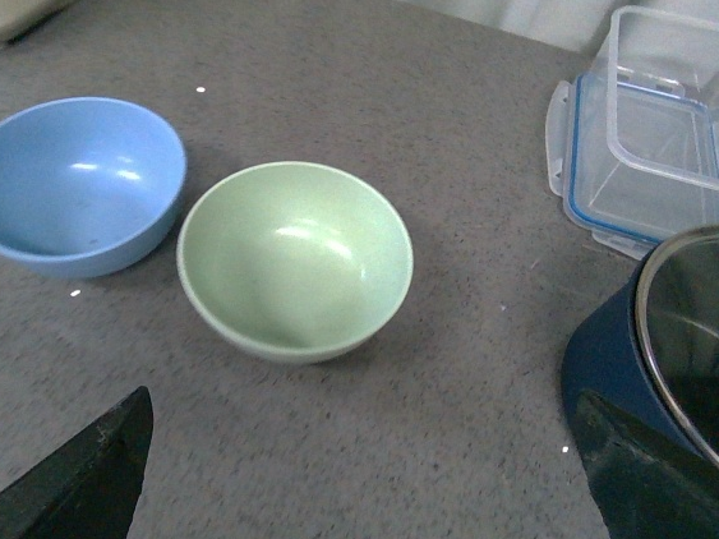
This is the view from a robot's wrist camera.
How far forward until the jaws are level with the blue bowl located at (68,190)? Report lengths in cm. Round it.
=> 27 centimeters
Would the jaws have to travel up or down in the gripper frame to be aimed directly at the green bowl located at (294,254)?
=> down
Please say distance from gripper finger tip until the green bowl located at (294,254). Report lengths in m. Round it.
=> 0.26 meters
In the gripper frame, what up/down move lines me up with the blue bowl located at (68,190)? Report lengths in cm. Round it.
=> down 5 centimeters
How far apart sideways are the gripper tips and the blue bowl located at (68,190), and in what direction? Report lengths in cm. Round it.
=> left 18 centimeters
